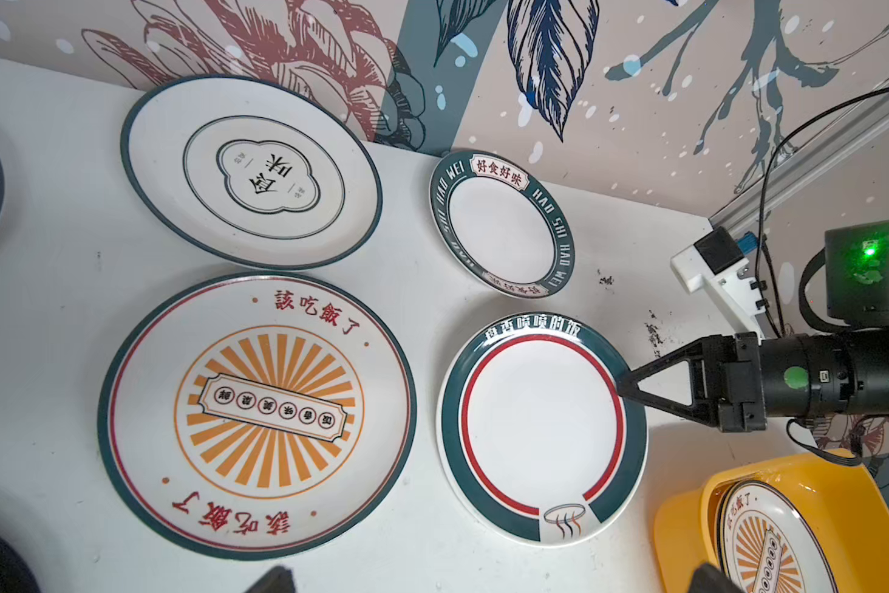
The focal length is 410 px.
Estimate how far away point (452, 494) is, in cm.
31.5
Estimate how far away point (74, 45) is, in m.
0.300
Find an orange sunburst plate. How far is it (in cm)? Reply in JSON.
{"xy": [260, 414], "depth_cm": 26.9}
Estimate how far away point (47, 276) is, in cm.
24.6
